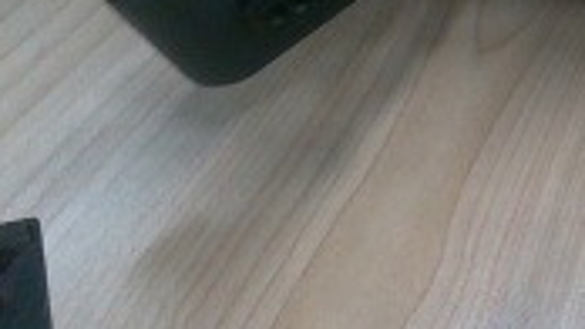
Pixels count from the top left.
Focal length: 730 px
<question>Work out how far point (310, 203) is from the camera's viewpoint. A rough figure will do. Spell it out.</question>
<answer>six inches</answer>
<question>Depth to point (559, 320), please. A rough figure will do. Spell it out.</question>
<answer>six inches</answer>
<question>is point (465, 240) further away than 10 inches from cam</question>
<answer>no</answer>
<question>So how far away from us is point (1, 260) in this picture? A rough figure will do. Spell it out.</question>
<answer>three inches</answer>
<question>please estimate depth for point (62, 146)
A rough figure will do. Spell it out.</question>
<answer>six inches</answer>
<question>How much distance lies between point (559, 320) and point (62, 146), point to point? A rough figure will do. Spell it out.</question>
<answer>four inches</answer>
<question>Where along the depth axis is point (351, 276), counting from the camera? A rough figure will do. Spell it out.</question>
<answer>six inches</answer>
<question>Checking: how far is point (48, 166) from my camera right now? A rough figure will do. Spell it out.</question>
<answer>six inches</answer>
